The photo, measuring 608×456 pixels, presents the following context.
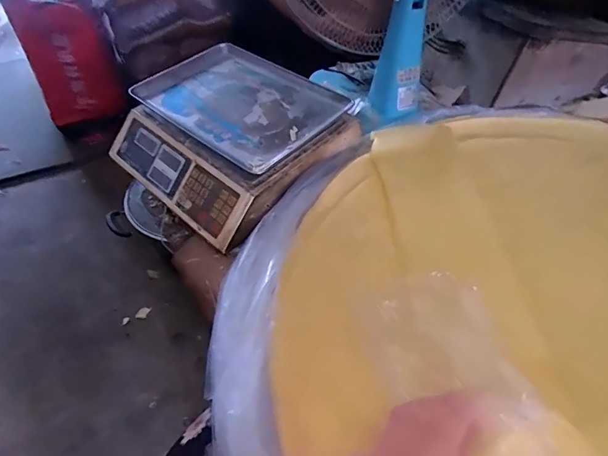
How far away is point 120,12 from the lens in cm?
132.8

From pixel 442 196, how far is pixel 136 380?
808 millimetres

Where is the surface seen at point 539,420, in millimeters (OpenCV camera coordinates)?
(230, 188, 407)

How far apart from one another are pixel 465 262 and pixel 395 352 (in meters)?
0.17

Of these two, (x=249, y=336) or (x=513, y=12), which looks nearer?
(x=249, y=336)

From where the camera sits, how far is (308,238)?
1.944 ft

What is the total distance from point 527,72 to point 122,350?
108.6 cm

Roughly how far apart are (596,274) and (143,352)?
3.088ft

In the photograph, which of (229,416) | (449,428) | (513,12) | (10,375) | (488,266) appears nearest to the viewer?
(449,428)

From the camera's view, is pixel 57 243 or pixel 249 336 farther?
pixel 57 243

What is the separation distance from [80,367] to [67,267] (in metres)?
0.45

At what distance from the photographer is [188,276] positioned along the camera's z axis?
651mm

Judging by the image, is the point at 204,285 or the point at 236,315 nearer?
the point at 236,315

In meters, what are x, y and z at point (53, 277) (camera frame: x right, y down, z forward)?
(-0.805, 0.160, 1.300)

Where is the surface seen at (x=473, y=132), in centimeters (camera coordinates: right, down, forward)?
(30.6, -17.2, 75.0)

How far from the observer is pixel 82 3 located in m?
1.31

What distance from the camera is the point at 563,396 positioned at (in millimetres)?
458

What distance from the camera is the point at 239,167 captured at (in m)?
0.59

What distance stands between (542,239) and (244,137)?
1.533ft

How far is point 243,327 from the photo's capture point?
486 millimetres

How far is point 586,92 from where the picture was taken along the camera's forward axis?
0.83m

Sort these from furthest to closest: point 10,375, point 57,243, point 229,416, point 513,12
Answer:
1. point 57,243
2. point 10,375
3. point 513,12
4. point 229,416

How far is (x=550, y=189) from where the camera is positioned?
2.224 feet
